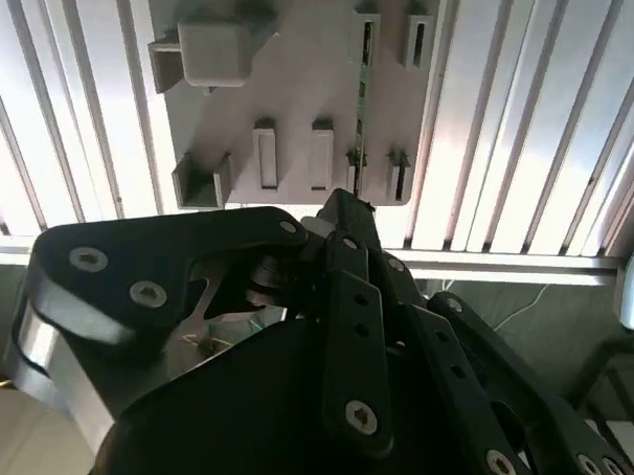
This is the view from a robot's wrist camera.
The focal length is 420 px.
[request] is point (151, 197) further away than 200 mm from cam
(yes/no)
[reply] yes
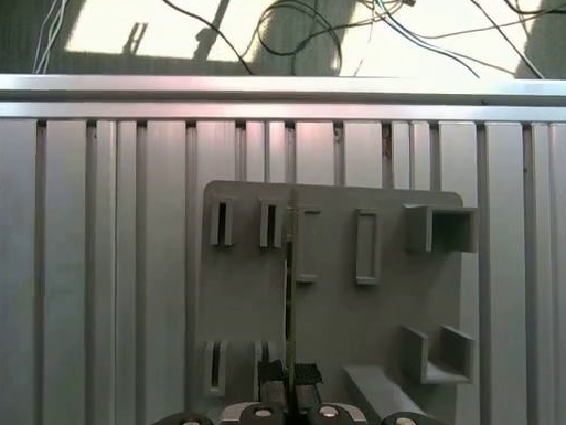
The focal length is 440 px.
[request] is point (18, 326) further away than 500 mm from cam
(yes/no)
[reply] no
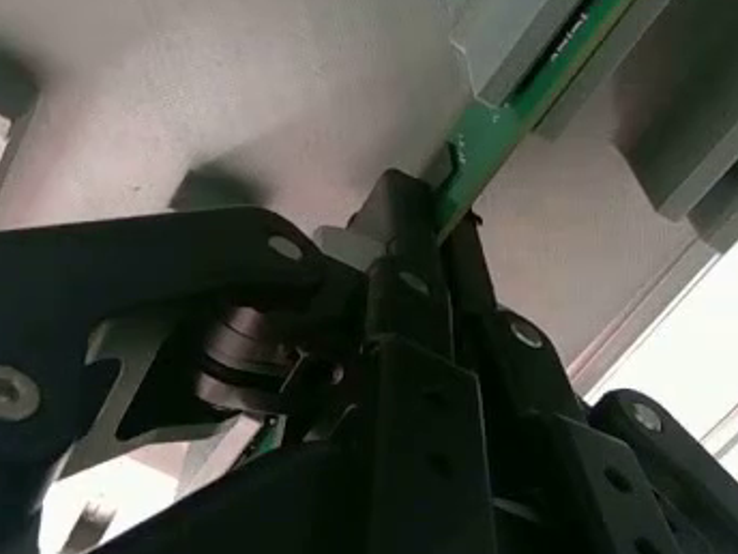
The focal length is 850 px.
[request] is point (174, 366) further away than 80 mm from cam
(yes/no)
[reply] yes
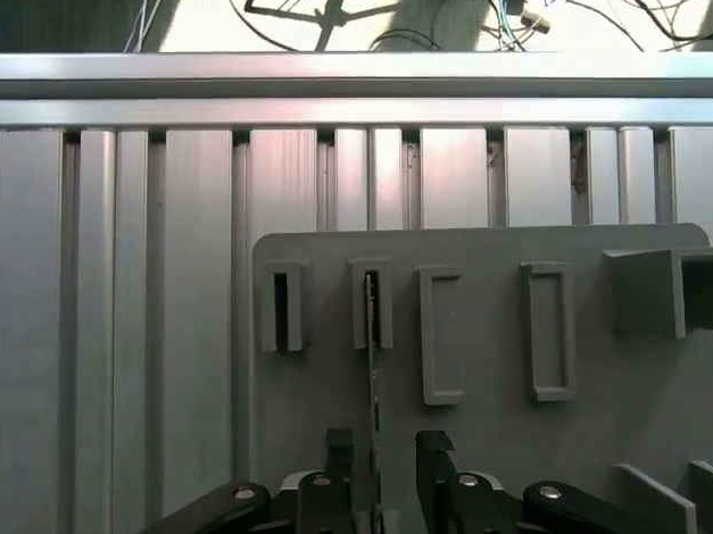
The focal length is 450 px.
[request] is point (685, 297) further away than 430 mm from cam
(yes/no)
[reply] no
